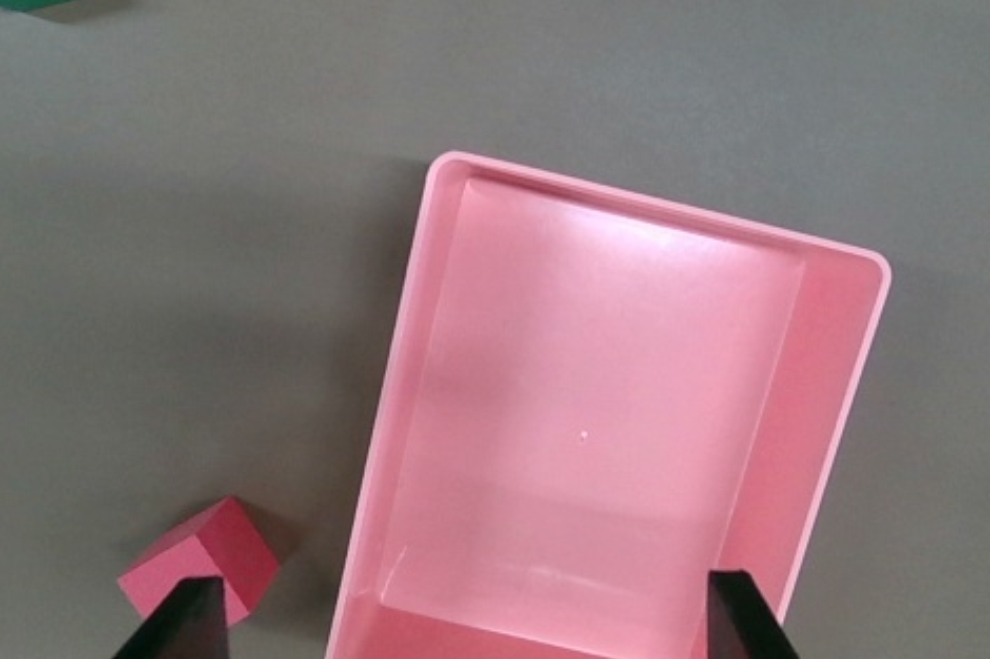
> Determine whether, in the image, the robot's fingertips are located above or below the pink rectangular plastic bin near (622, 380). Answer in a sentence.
In the image, the robot's fingertips are below the pink rectangular plastic bin near (622, 380).
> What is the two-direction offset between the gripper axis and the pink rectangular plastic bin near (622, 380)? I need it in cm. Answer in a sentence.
The in-plane displacement from the gripper axis to the pink rectangular plastic bin near (622, 380) amounts to 7.9 cm to the right and 3.9 cm down.
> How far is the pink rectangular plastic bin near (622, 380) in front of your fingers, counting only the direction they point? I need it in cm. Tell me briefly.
Close to 35.3 cm.
